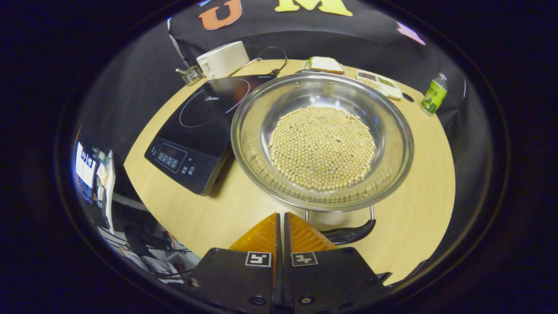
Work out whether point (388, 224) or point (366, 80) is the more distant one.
point (366, 80)
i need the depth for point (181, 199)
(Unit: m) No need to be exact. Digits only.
0.22
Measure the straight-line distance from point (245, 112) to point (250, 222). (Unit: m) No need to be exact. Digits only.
0.20
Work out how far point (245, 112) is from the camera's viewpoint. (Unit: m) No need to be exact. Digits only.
0.21
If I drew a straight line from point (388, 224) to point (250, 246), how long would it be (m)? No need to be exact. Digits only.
0.21
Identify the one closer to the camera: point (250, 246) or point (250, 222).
point (250, 246)
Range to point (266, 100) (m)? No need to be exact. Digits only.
0.24
